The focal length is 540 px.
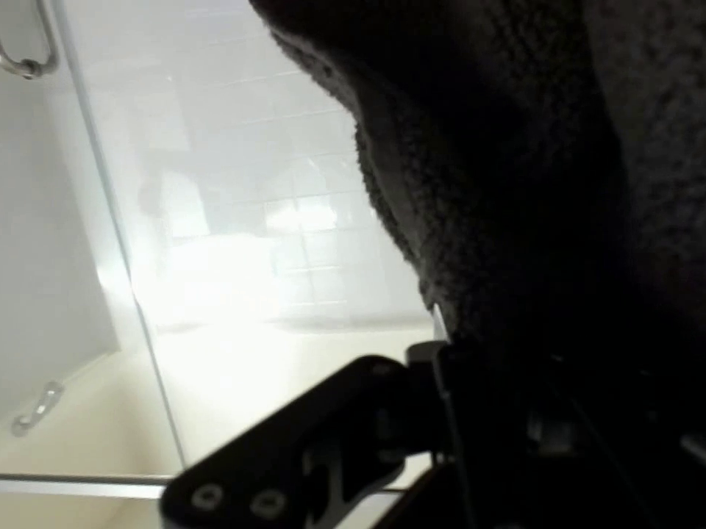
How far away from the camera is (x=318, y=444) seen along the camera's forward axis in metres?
0.096

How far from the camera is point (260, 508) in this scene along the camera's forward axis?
85 mm

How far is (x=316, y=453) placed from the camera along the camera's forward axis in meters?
0.095

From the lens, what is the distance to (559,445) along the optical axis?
0.107 m

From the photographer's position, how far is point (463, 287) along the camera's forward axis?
0.447 ft

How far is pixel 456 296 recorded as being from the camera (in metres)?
0.137

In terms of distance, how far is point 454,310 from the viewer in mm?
138

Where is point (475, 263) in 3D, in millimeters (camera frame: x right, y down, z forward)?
(31, 0, 135)

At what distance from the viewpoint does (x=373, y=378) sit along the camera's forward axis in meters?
0.115

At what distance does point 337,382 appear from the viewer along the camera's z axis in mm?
114

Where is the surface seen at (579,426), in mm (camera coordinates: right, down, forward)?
(42, 30, 97)
